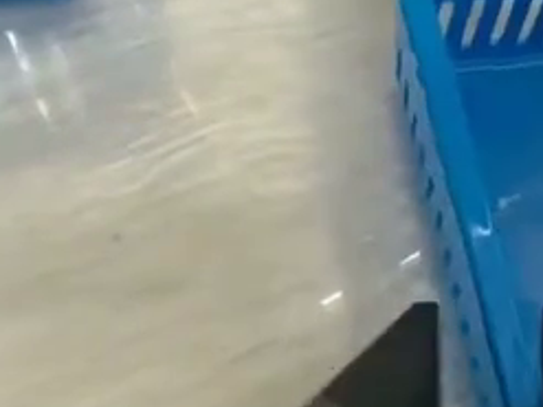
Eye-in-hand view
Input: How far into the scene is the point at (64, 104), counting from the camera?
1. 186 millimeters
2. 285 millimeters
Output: 1
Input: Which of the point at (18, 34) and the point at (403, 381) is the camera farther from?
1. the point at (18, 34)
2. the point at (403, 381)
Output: 1
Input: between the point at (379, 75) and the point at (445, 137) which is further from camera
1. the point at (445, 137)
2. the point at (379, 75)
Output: 2
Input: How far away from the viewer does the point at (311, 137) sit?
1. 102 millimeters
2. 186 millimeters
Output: 2
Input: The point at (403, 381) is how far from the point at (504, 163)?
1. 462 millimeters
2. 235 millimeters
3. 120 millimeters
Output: 3
